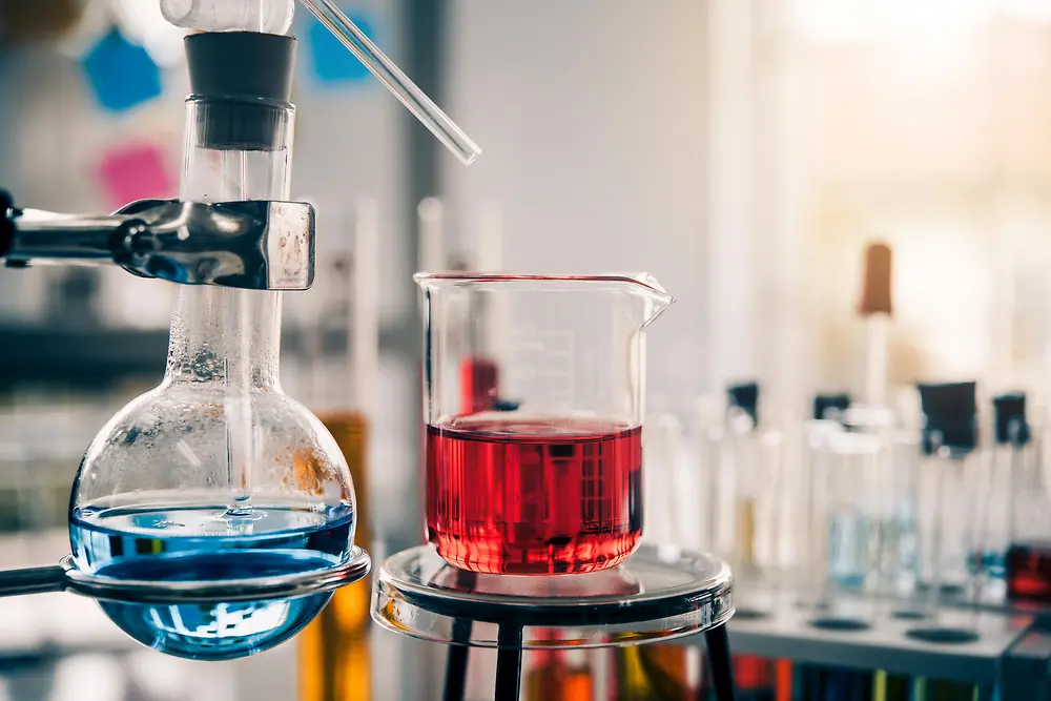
What's the physical length of the round-bottom flask?
[A] 191 millimeters
[B] 125 millimeters
-> [A]
need width of the black rubber stopper located at <240, 87>
[A] 36 millimeters
[B] 20 millimeters
-> [A]
Distance of the test tube located at <946, 485> from the lens?
[A] 844 millimeters
[B] 458 millimeters
[C] 248 millimeters
[D] 135 millimeters
-> [A]
